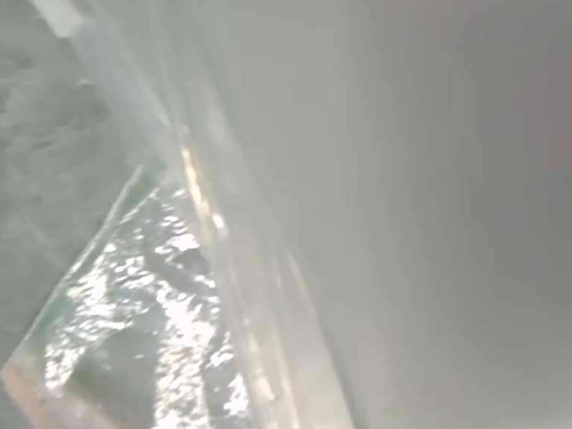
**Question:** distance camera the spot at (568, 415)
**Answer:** Approx. 10.9 cm

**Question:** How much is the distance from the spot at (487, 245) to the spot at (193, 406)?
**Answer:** Approx. 9.5 cm

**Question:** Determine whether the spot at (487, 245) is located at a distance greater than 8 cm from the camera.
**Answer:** Yes

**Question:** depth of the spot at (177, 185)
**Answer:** Approx. 13.3 cm

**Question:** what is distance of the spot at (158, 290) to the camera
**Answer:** Approx. 14.5 cm

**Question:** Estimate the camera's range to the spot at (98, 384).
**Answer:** Approx. 16.4 cm

